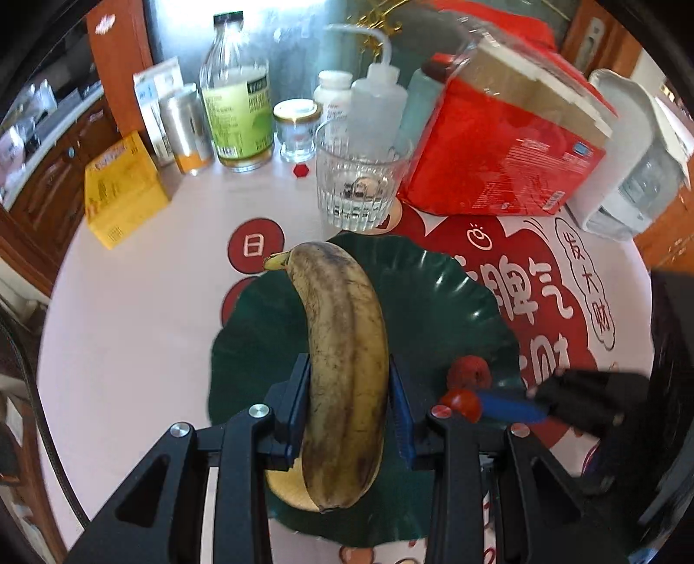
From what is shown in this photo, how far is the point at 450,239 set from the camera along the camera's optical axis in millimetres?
266

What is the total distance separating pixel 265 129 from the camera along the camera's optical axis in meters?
0.247

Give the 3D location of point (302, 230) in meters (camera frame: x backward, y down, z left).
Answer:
(-0.252, -0.062, 0.041)

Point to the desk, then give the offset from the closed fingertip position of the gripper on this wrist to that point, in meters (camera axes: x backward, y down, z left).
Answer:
(143, 313), offset (-0.068, -0.017, 0.189)

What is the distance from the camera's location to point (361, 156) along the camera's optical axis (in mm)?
247

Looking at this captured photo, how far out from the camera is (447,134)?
7.26 inches

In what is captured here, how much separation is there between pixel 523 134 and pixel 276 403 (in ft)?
0.873

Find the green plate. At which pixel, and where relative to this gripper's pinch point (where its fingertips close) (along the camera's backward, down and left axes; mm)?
(456,304), offset (-84, -26, -95)

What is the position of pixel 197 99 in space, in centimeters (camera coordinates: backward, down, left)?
(-20.1, -21.5, 16.3)

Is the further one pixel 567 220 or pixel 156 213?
pixel 567 220

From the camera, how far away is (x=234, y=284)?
22.1cm

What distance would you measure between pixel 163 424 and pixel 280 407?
0.163 metres

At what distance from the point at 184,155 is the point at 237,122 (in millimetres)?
92

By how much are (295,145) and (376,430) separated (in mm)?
297

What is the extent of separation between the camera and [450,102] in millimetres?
157

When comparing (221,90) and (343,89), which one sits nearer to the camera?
(221,90)

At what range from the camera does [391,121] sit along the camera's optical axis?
23.2 cm

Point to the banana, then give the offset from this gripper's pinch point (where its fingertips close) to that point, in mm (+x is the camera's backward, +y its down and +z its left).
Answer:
[347,360], offset (31, -10, -1)

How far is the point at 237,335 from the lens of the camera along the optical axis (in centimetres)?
17.7

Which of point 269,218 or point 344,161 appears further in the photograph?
point 269,218
